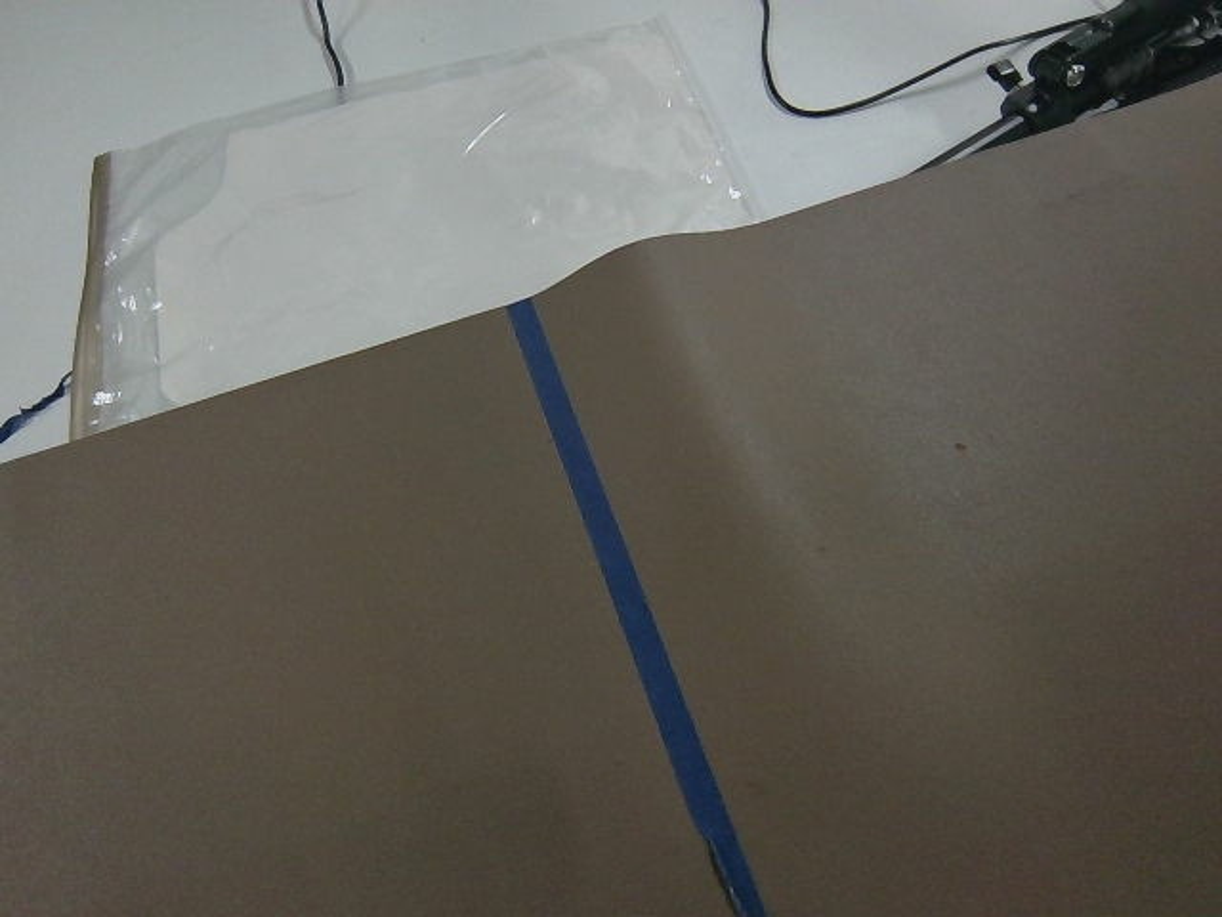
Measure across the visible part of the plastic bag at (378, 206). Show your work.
Physical span ≈ 37.4 cm
Opposite edges: (85, 298), (699, 106)
Span in the image = √((699 - 85)² + (298 - 106)²) = 643 px
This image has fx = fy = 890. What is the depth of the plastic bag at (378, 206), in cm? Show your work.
Depth = focal length × physical span / span in the image = 890 × 37.4 / 643 = 51.8 cm
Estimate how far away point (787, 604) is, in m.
0.28
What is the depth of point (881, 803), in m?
0.25
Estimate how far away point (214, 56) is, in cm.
59.4
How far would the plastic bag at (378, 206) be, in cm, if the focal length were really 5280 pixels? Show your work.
Depth = focal length × physical span / span in the image = 5280 × 37.4 / 643 = 307.1 cm
